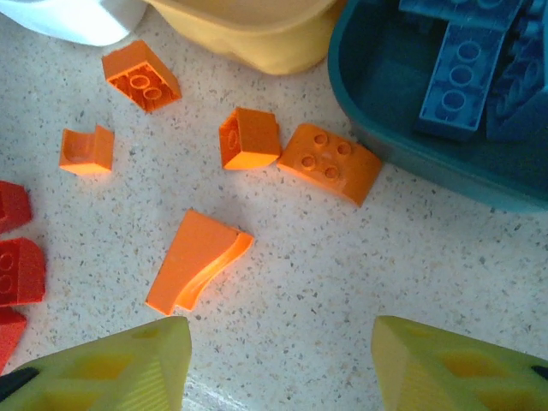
Does the blue lego @ (461, 77) come before or after the image centre in a left-to-right scan?
(A) before
(B) after
B

Measuring the orange sloped brick @ (206, 246)'s sideways offset from the gripper along the camera's right-to-left axis, is it negative or positive?
(A) negative
(B) positive
B

Suppose the frame gets spun around a half turn. Would the orange sloped brick @ (206, 246) then be to the right or left of the blue lego @ (461, 77)?
(A) left
(B) right
B

